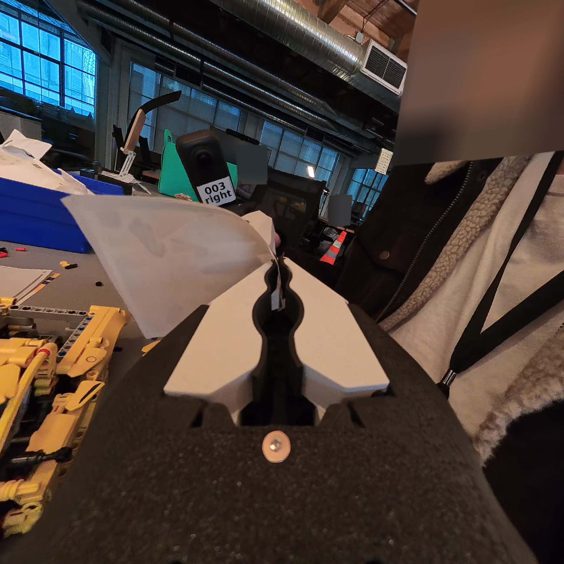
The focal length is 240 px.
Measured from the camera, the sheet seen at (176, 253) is 0.123 metres away.
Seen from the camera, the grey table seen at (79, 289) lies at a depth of 0.328 metres.
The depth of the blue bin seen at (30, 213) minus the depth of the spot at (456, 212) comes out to 0.126 metres.
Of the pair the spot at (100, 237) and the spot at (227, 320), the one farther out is the spot at (100, 237).
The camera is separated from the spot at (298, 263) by 0.410 metres.
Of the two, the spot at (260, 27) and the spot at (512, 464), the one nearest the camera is the spot at (512, 464).
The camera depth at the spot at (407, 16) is 3.043 metres.
